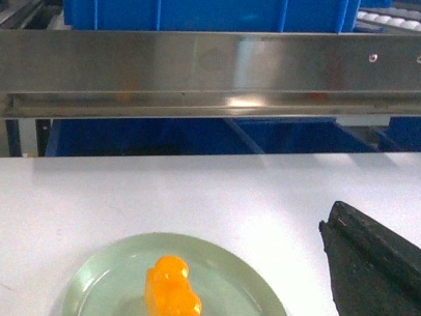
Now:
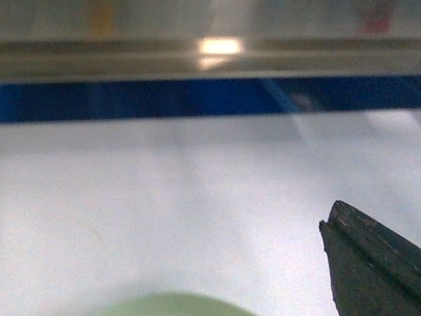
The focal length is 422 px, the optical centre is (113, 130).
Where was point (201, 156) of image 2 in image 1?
[193, 176]
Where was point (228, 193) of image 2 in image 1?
[210, 195]
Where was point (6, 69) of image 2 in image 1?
[70, 112]
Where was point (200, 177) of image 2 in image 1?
[191, 186]
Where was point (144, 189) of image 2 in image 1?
[154, 191]
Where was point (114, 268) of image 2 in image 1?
[133, 229]
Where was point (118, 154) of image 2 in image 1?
[137, 173]
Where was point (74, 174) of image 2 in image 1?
[108, 183]
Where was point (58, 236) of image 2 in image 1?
[98, 213]
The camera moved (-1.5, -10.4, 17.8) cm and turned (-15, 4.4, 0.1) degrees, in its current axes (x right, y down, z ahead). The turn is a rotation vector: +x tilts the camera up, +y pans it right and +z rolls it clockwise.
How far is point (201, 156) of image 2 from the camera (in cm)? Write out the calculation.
Match in image 1: (193, 176)
Lens distortion: small
Without the rotation = (193, 176) rotated by (15, -4.4, -0.1) degrees = (160, 65)
Parallax in y = 65 - 156 = -91 px
Pixels from centre = 65 - 130 = -65 px
Depth = (focal length · move down - pixels from centre · move ahead) / parallax = (422 · (-10.4) - (-65) · 17.8) / (-91) = (-4388.8 - (-1157)) / (-91) = -3231.8 / (-91) = 35.5 cm
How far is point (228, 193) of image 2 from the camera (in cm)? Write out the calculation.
Match in image 1: (210, 195)
Lens distortion: small
Without the rotation = (210, 195) rotated by (15, -4.4, -0.1) degrees = (176, 84)
Parallax in y = 84 - 193 = -109 px
Pixels from centre = 84 - 130 = -46 px
Depth = (focal length · move down - pixels from centre · move ahead) / parallax = (422 · (-10.4) - (-46) · 17.8) / (-109) = (-4388.8 - (-818.8)) / (-109) = -3570 / (-109) = 32.8 cm
